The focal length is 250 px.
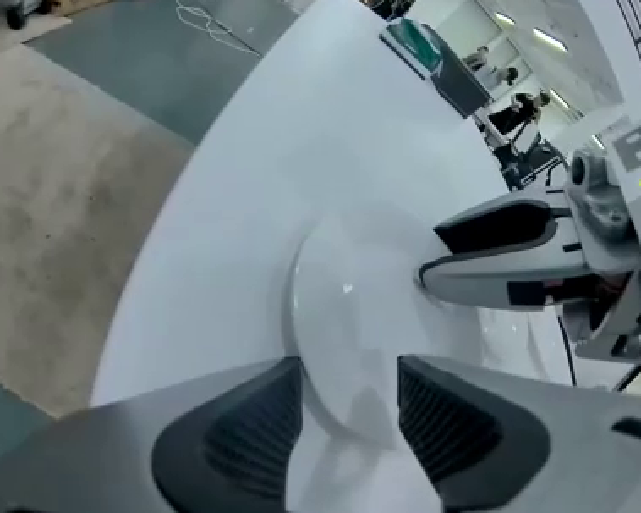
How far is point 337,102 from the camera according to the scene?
0.235m

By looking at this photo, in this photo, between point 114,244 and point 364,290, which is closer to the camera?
point 364,290

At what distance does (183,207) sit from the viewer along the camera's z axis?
116mm

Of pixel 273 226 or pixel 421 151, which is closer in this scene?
pixel 273 226

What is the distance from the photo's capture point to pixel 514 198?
15.2cm

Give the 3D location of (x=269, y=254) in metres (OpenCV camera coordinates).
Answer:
(-0.026, -0.001, 0.132)

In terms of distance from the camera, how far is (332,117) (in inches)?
8.55

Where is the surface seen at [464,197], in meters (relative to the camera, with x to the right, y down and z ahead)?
(0.197, -0.080, 0.313)

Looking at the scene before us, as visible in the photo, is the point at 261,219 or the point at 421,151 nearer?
the point at 261,219

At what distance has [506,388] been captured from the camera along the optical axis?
0.066m

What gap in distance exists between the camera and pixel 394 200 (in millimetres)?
214

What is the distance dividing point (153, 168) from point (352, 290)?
3.220ft

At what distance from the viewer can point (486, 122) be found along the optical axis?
8.808 ft

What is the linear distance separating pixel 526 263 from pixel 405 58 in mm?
615

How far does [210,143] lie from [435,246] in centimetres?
17.4

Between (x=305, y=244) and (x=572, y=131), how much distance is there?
450.1cm

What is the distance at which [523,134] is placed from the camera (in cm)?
230.8

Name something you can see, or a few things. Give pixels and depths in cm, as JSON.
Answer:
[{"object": "white plate", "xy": [352, 300], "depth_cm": 14.5}, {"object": "tabletop", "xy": [301, 114], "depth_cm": 19.5}]
